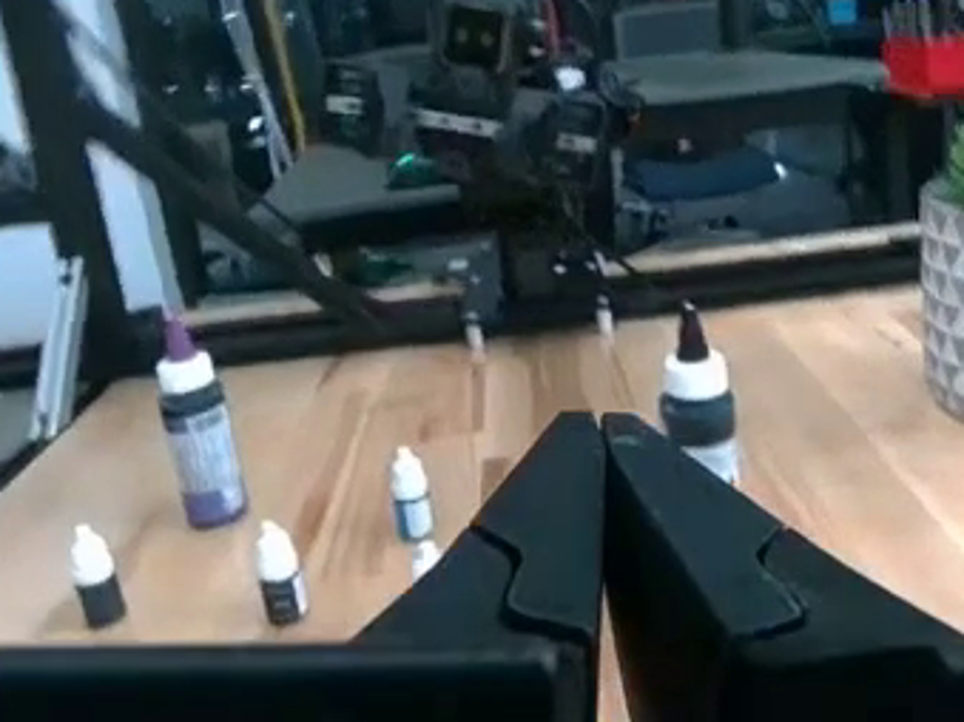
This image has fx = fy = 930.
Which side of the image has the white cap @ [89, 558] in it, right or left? left
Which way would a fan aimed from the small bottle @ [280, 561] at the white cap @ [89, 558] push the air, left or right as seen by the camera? left
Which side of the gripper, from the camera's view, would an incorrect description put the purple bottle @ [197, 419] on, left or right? right
